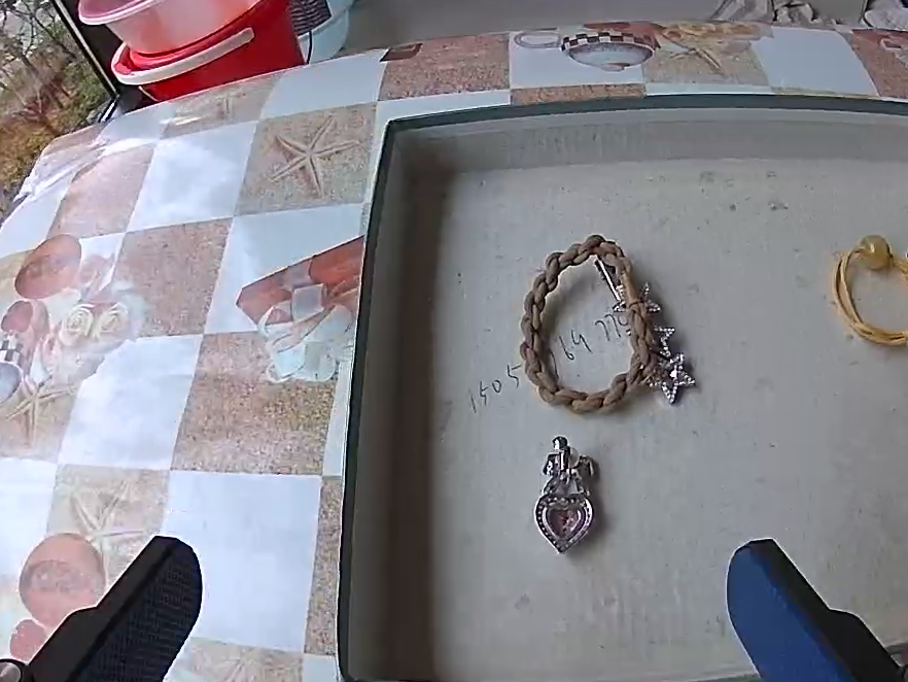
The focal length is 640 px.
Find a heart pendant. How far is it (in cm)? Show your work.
Location: (565, 512)
Edges: (557, 551), (579, 453)
Size in pixels = sqrt((579 - 557)^2 + (551 - 453)^2) = 100 px
Real size ≈ 3.2 cm
Distance from the camera = focal length * real size / size in pixels = 640 * 3.2 / 100 = 20.5 cm
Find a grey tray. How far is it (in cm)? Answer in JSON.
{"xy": [663, 121], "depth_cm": 24.0}
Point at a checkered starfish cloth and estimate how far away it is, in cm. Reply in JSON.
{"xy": [208, 378], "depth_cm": 24.6}
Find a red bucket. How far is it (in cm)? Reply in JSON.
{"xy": [234, 47], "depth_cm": 86.9}
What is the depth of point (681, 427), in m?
0.200
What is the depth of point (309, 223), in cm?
27.5
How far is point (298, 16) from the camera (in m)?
1.184
